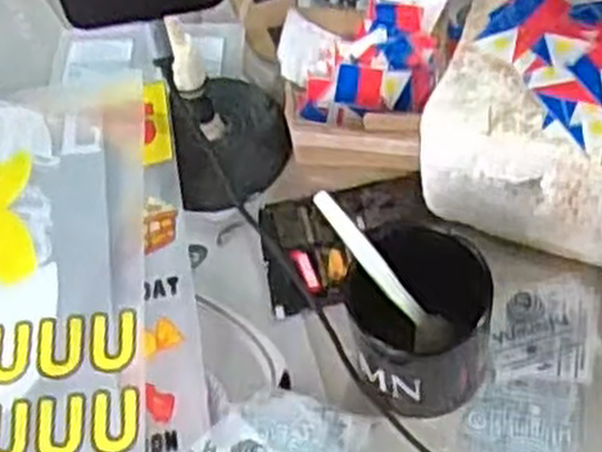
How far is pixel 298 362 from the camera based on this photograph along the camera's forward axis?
1.965 feet

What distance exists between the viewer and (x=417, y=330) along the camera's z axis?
53.8cm

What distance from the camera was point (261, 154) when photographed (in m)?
0.670

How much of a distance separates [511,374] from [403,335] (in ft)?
0.272

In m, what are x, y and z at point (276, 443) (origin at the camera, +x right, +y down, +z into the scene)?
(-0.014, 0.129, 0.554)

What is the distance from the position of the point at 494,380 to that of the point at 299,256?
0.153m

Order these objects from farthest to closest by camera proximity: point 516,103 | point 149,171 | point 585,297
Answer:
point 149,171 → point 585,297 → point 516,103

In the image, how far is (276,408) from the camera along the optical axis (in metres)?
0.572

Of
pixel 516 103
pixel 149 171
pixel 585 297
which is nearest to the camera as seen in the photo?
pixel 516 103

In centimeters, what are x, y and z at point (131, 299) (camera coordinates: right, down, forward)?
(-10.5, 4.6, 59.1)

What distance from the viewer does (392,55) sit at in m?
0.654

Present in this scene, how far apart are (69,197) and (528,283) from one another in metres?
0.309

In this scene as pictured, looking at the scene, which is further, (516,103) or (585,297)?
(585,297)

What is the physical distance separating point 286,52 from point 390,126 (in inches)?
3.71

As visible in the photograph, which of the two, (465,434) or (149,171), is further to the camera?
(149,171)

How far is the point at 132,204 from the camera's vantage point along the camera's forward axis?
63.1cm

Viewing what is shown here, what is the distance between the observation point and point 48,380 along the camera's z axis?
0.571 metres

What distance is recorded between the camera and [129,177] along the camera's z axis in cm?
64.1

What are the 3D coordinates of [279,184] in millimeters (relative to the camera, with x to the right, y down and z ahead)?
(-15, -30, 668)

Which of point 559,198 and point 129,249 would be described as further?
point 129,249

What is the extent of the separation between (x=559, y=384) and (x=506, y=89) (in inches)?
7.19

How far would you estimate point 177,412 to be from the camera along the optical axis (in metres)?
0.567

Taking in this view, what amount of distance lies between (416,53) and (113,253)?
9.76 inches
